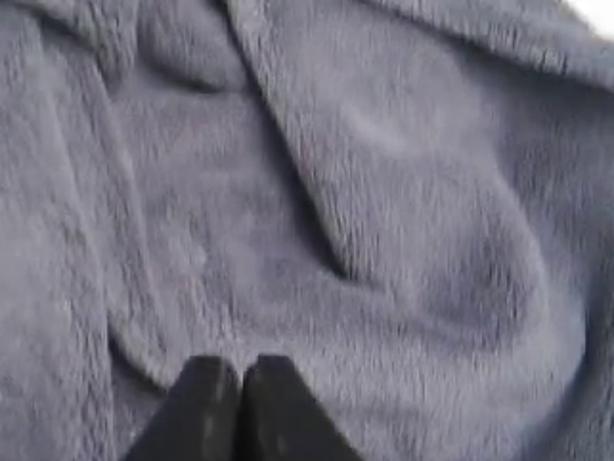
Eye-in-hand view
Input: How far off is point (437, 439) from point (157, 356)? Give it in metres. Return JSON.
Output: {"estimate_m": 0.080}
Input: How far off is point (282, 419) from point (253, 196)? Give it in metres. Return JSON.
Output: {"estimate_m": 0.190}
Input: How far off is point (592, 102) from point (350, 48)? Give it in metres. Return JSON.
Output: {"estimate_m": 0.077}
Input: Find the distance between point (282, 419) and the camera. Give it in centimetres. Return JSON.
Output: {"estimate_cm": 9.7}
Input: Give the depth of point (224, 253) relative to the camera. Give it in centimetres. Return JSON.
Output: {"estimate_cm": 27.0}
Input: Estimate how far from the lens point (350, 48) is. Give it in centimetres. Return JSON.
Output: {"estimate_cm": 28.2}
